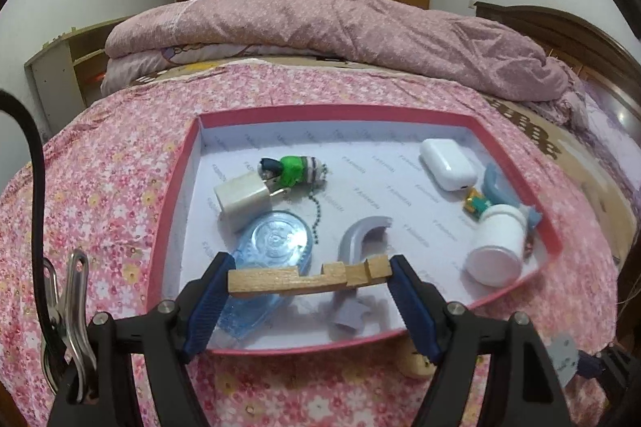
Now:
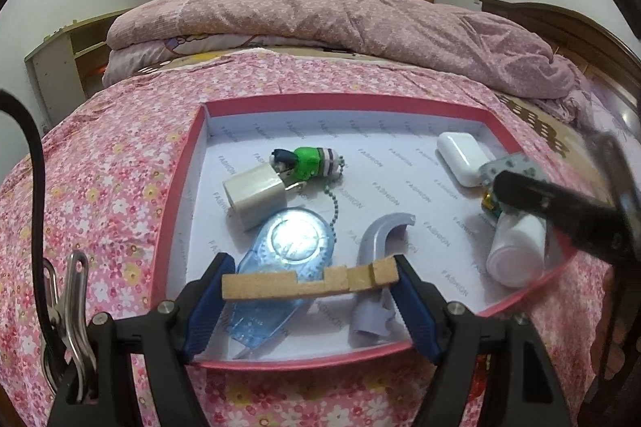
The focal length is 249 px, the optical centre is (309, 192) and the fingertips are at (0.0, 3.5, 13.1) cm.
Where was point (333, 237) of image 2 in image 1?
[313, 238]
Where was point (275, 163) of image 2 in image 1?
[262, 171]
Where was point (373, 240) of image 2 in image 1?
[350, 241]
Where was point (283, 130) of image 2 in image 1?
[271, 140]
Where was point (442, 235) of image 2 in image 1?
[422, 237]
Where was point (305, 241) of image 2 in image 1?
[286, 241]
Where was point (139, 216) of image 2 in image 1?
[138, 220]
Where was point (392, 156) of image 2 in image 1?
[375, 163]
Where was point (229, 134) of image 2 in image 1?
[222, 144]
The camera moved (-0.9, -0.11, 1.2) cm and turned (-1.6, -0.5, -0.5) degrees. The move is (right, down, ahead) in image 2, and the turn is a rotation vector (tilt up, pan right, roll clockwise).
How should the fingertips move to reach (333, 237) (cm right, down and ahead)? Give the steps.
In image 1: (313, 238)
Lens distortion: small
With the camera's turn undone = (313, 238) rotated by (1.6, 0.5, 0.5) degrees = (315, 231)
Disparity in x = 315 - 333 = -18 px
Pixels from centre = 315 - 309 = 6 px
Depth = (focal length * move right - pixels from centre * move ahead) / disparity = (249 * (-0.9) - 6 * 1.2) / (-18) = (-224.1 - 7.2) / (-18) = -231.3 / (-18) = 12.9 cm
Right of the camera = (x - centre x) * depth / focal length = (333 - 309) * 12.9 / 249 = 1.2 cm
Down from the camera = (y - centre y) * depth / focal length = (237 - 192) * 12.9 / 249 = 2.3 cm
Offset = (right, down, depth) - fingertips = (1.2, 2.3, 12.9) - (0.0, 3.5, 13.1) = (1.2, -1.2, -0.2) cm
If I closed now, would that point be between the fingertips? maybe
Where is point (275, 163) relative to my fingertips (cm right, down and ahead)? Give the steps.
In image 1: (262, 171)
Lens distortion: small
With the camera's turn undone = (262, 171) rotated by (1.6, 0.5, 0.5) degrees = (264, 164)
Disparity in x = 264 - 275 = -11 px
Pixels from centre = 264 - 309 = -45 px
Depth = (focal length * move right - pixels from centre * move ahead) / disparity = (249 * (-0.9) - (-45) * 1.2) / (-11) = (-224.1 - (-54)) / (-11) = -170.1 / (-11) = 15.5 cm
Right of the camera = (x - centre x) * depth / focal length = (275 - 309) * 15.5 / 249 = -2.1 cm
Down from the camera = (y - centre y) * depth / focal length = (163 - 192) * 15.5 / 249 = -1.8 cm
Offset = (right, down, depth) - fingertips = (-2.1, -1.8, 15.5) - (0.0, 3.5, 13.1) = (-2.1, -5.3, 2.4) cm
If I closed now, would that point be between the fingertips? no
